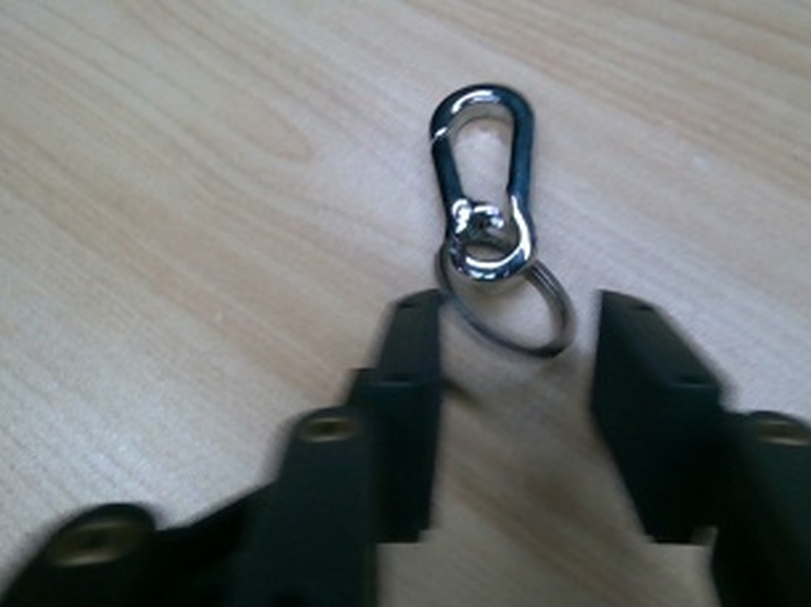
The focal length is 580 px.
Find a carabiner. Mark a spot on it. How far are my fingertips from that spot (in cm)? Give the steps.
Where the fingertips would meet: at (516, 351), depth ≈ 11.2 cm
Carabiner: at (486, 99), depth ≈ 13.1 cm
Ahead = object depth - fingertip depth = 13.1 - 11.2 = 1.9 cm
Right of the fingertips ≈ -0.5 cm
Down from the fingertips ≈ -5.6 cm
Total distance = √(ahead² + right² + down²) = √(1.9² + (-0.5)² + (-5.6)²) = 5.9 cm
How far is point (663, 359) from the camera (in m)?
0.076
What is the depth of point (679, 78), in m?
0.135
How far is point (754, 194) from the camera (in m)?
0.125
